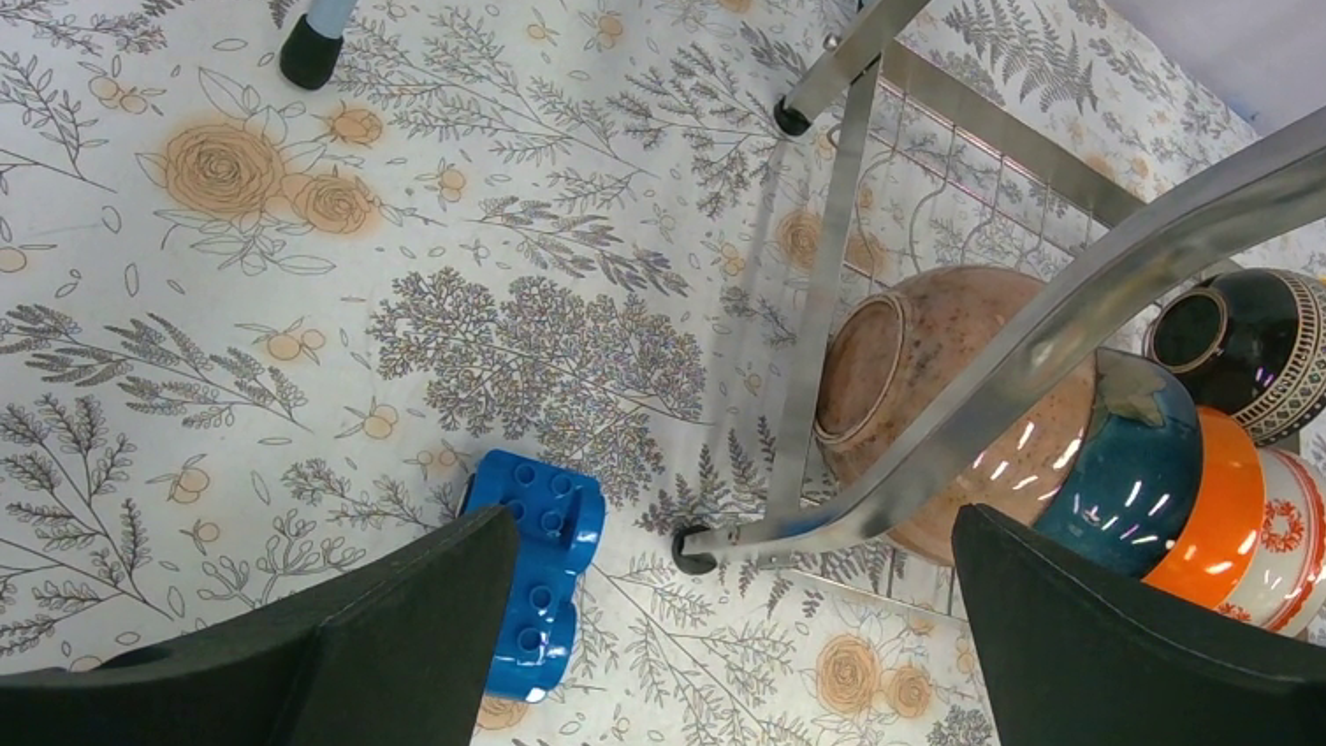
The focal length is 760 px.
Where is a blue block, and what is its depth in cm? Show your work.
Position in the image: (551, 497)
Opposite edges: (489, 694), (545, 465)
Span in pixels = √((545 − 489)² + (694 − 465)²) = 236 px
Real span ≈ 9.3 cm
Depth = focal length × real span / span in pixels = 760 × 9.3 / 236 = 29.9 cm
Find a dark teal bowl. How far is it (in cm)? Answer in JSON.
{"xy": [1115, 514], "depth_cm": 30.2}
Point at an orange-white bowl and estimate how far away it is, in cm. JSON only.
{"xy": [1198, 574], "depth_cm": 33.6}
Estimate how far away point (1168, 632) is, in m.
0.08
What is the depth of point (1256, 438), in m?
0.43
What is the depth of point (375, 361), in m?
0.32
